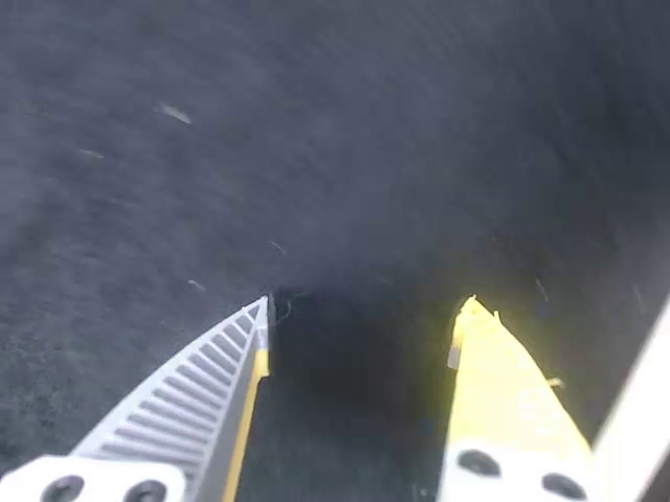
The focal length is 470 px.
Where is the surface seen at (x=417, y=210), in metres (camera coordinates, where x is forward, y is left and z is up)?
(0.126, -0.022, 0.011)

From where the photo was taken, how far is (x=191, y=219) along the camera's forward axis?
0.123 m

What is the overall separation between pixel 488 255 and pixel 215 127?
8.0 cm

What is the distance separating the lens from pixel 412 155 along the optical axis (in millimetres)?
123

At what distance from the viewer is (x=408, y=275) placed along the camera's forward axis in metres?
0.129

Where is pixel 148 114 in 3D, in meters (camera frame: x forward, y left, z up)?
(0.117, 0.046, 0.034)

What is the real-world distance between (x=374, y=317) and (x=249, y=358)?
41mm

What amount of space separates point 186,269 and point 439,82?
0.266 feet

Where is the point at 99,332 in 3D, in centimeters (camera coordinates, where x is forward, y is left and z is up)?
(12.8, 6.3, -2.2)

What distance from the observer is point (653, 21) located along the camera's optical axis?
0.120m

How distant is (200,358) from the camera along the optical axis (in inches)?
3.94

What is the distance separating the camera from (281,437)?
0.451 feet

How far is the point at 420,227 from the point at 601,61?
0.062 meters

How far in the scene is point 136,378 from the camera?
13.1cm

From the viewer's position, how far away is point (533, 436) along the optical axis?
0.261ft

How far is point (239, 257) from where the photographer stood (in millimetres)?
126

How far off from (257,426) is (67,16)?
116 mm

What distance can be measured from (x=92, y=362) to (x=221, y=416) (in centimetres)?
6.3
